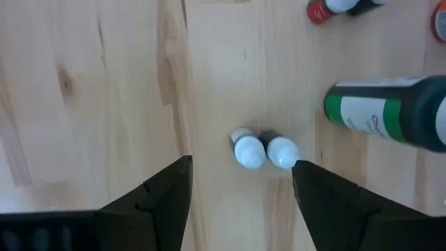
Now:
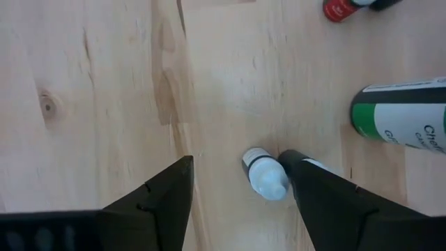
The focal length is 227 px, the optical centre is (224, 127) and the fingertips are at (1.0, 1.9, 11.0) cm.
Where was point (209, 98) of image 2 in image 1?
[205, 84]
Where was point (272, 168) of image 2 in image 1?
[253, 144]
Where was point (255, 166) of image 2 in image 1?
[240, 143]
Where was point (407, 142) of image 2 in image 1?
[362, 129]
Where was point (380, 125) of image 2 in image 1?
[344, 114]
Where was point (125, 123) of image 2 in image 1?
[132, 100]
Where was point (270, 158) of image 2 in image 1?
[253, 137]
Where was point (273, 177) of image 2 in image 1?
[253, 151]
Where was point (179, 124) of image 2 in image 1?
[178, 104]
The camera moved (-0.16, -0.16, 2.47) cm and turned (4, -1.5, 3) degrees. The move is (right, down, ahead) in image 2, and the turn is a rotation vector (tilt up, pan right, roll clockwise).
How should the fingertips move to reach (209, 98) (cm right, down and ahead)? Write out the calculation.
Same point in image 1: (205, 84)
Lens distortion: small
Without the rotation = (205, 84) rotated by (-4, 1.5, -3) degrees = (209, 101)
Shift in y = 101 - 98 = 3 px, too small to triangulate
Estimated depth ≈ 13.5 cm
Right of the camera = (x - centre x) * depth / focal length = (209 - 224) * 13.5 / 227 = -0.9 cm
Down from the camera = (y - centre y) * depth / focal length = (98 - 127) * 13.5 / 227 = -1.7 cm
From the fingertips = (right, down, depth) - fingertips = (-0.9, -1.7, 13.5) - (1.0, 1.9, 11.0) = (-1.9, -3.6, 2.5) cm
Between the fingers? no
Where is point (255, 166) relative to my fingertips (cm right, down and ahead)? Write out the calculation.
Same point in image 1: (240, 143)
Lens distortion: small
Without the rotation = (240, 143) rotated by (-4, 1.5, -3) degrees = (247, 158)
Shift in x = 247 - 255 = -8 px, too small to triangulate
Estimated depth ≈ 11.0 cm
Right of the camera = (x - centre x) * depth / focal length = (255 - 224) * 11.0 / 227 = 1.5 cm
Down from the camera = (y - centre y) * depth / focal length = (166 - 127) * 11.0 / 227 = 1.9 cm
From the fingertips = (right, down, depth) - fingertips = (1.5, 1.9, 11.0) - (1.0, 1.9, 11.0) = (0.5, 0.0, 0.0) cm
Between the fingers? yes
